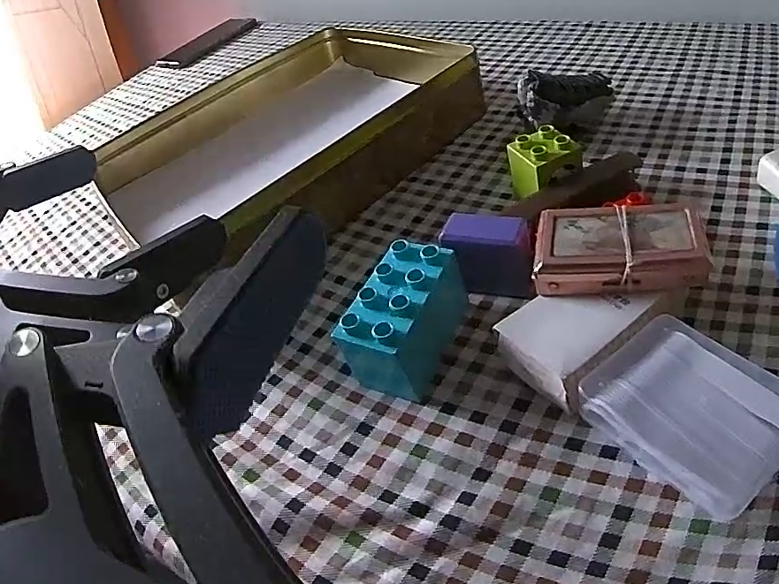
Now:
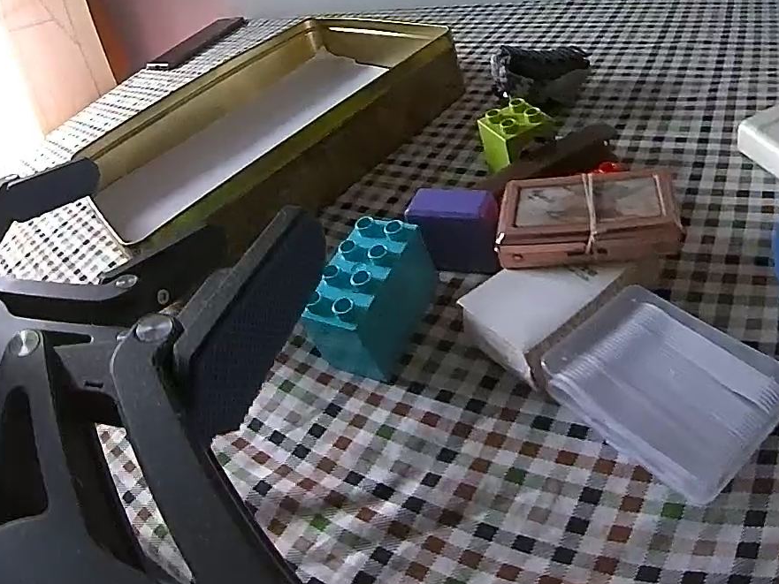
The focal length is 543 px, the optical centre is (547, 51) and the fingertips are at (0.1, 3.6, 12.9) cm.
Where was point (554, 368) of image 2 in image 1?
[590, 393]
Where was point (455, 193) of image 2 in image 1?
[487, 217]
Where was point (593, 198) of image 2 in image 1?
[627, 230]
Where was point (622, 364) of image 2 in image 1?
[653, 390]
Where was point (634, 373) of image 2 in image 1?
[665, 399]
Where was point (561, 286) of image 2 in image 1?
[595, 314]
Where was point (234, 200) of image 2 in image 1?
[260, 215]
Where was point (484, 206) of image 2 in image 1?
[520, 233]
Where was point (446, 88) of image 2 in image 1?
[469, 108]
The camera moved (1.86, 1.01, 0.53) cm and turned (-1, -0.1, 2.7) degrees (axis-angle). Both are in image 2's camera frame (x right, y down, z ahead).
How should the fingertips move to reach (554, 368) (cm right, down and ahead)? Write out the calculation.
Same point in image 1: (590, 393)
Lens distortion: too large to triangulate
Depth ≈ 15.9 cm
Right of the camera ≈ 0.2 cm
Down from the camera ≈ 10.6 cm
Offset = (right, down, depth) - fingertips = (0.2, 10.6, 15.9) - (0.1, 3.6, 12.9) = (0.1, 7.0, 3.0) cm
Between the fingers? no
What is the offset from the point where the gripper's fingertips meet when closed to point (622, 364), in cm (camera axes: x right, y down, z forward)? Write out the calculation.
Same point in image 1: (653, 390)
Lens distortion: too large to triangulate
Depth ≈ 15.9 cm
Right of the camera ≈ 2.5 cm
Down from the camera ≈ 10.5 cm
Offset = (right, down, depth) - fingertips = (2.5, 10.5, 15.9) - (0.1, 3.6, 12.9) = (2.4, 6.9, 3.0) cm
Between the fingers? no
